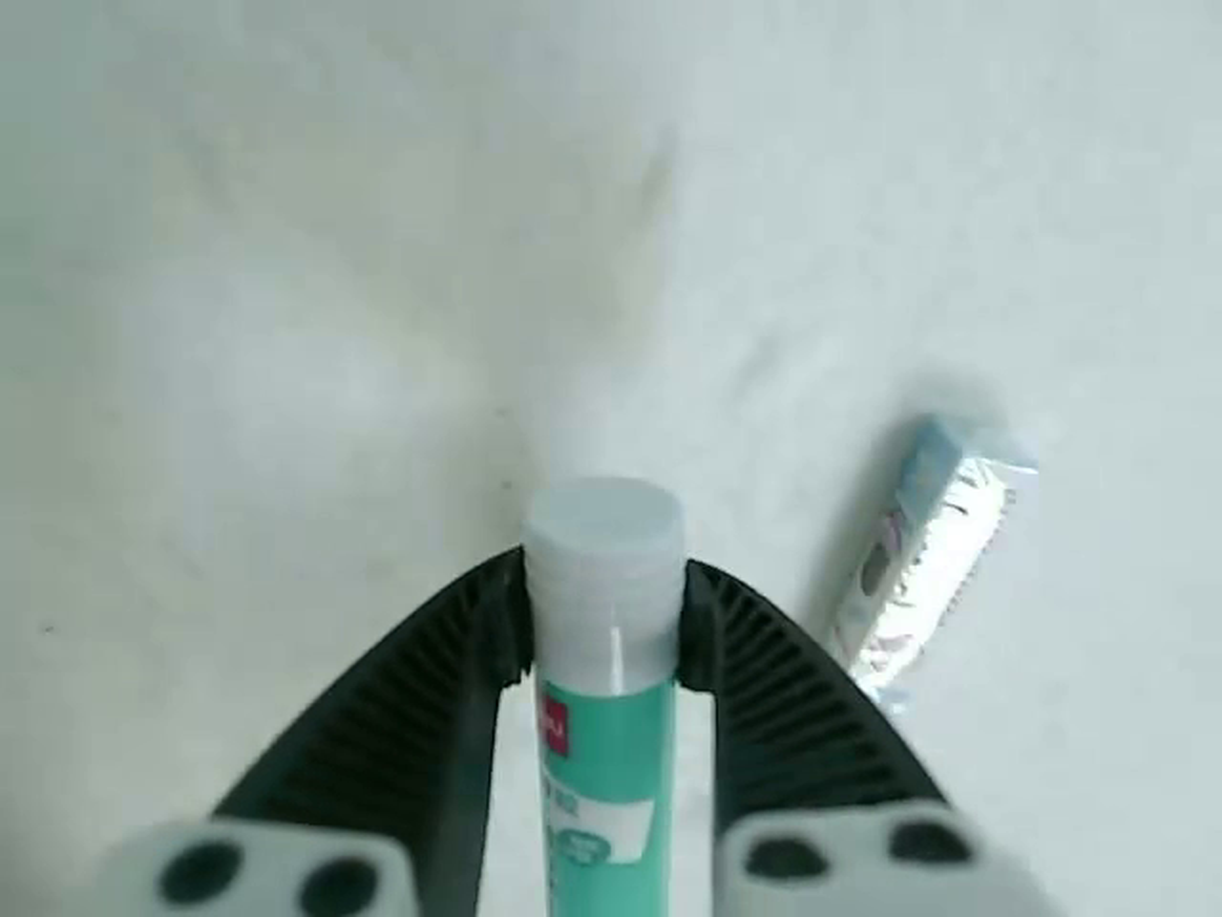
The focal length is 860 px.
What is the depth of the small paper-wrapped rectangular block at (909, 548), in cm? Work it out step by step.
True span: about 1.9 cm
Edges: (877, 529), (965, 582)
Apparent span = sqrt((965 - 877)^2 + (582 - 529)^2) = 103 px
Depth = focal length * true span / apparent span = 860 * 1.9 / 103 = 15.9 cm
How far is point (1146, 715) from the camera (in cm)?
19.1
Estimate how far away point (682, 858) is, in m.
0.214
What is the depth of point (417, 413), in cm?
16.5
